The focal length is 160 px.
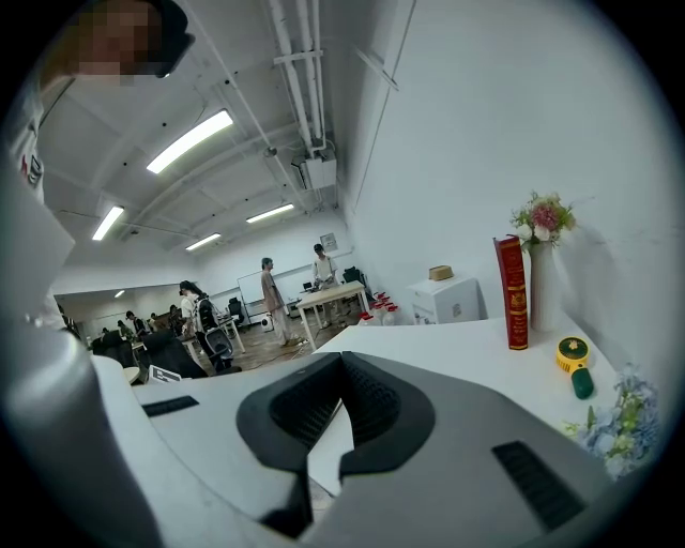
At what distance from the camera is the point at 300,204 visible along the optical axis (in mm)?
4755

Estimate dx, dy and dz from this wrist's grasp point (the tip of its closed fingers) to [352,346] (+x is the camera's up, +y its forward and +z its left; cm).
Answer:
(-25.7, 52.6, -5.6)

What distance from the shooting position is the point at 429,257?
1.155m

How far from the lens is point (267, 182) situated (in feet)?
11.252

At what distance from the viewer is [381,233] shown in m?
2.153

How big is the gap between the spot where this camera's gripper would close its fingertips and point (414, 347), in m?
0.499

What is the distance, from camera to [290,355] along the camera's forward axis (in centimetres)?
242.7

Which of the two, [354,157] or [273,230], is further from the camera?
[273,230]

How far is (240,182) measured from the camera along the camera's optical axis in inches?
119.96

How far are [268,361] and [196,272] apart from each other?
506.3 centimetres

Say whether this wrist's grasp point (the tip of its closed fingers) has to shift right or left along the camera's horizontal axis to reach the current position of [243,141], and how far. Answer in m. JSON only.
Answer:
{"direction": "left", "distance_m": 1.628}

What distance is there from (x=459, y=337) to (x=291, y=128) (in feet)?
10.929

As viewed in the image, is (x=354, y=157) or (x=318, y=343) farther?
(x=318, y=343)

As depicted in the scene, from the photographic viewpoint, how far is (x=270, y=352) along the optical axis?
2.724 m

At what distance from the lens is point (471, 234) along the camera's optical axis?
0.682 metres

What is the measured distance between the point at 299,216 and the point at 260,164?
8.116ft

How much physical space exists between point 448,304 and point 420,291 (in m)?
0.167

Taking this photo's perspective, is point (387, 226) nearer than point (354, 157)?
Yes

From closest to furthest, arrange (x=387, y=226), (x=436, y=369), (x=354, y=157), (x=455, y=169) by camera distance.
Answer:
(x=436, y=369)
(x=455, y=169)
(x=387, y=226)
(x=354, y=157)

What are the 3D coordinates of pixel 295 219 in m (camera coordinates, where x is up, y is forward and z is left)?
(1.729, 5.190, 1.509)

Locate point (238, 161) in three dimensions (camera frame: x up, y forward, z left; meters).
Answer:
(1.983, 2.280, 1.844)

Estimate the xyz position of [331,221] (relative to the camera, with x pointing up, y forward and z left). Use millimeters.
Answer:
(1698, 5300, 325)

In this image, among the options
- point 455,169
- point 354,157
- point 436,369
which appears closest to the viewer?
point 436,369

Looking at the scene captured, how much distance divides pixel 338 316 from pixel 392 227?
2.478 meters

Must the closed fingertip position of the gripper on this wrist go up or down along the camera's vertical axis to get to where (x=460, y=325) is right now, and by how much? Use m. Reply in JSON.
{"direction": "down", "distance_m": 0.146}

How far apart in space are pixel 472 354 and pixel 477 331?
0.129m

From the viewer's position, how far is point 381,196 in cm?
171.8
